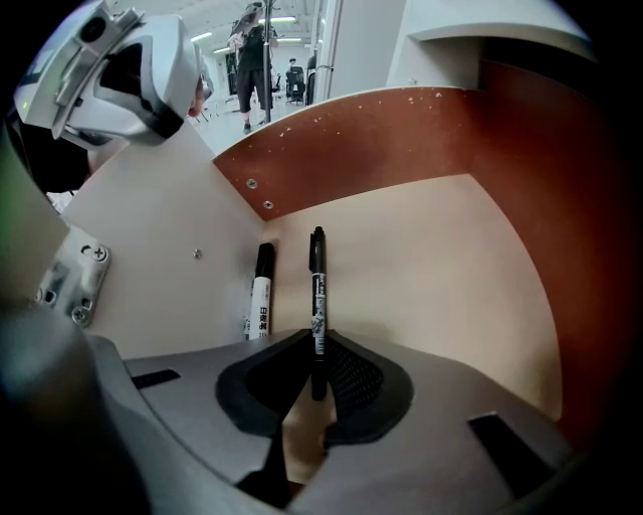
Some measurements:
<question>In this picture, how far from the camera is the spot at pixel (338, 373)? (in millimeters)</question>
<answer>87</answer>
